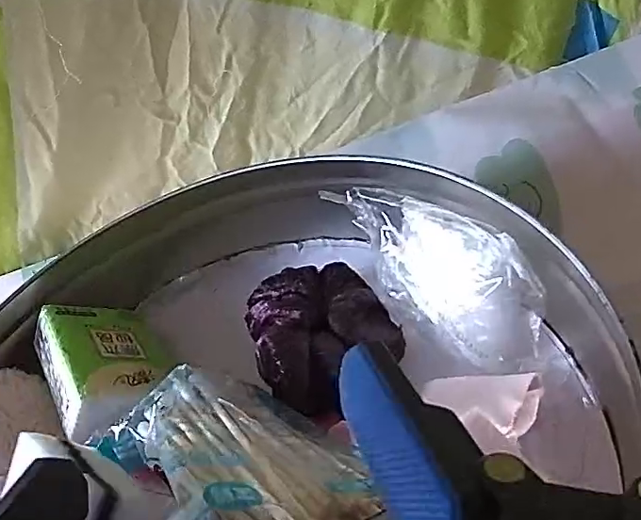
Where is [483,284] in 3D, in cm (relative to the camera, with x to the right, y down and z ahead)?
(4.9, 0.8, 16.9)

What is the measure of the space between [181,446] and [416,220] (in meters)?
0.099

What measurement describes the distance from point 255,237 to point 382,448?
0.543ft

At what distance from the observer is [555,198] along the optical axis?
24.2 cm

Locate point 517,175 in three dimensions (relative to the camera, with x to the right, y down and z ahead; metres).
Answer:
(0.094, -0.036, 0.260)

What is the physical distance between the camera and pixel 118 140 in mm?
323

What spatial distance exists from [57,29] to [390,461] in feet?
0.877

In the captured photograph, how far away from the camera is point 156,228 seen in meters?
0.244

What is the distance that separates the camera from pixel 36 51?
0.867 feet

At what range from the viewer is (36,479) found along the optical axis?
10.7 centimetres

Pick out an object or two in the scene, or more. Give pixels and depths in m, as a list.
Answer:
- swab packet (243, 478): 0.131 m

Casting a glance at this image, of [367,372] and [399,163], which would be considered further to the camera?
[399,163]

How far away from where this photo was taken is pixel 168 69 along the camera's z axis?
296mm

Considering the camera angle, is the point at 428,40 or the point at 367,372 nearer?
the point at 367,372

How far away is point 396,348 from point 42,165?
0.250 metres

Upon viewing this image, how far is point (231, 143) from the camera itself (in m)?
0.334

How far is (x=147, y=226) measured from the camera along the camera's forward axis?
242 millimetres

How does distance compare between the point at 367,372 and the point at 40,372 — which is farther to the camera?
the point at 40,372
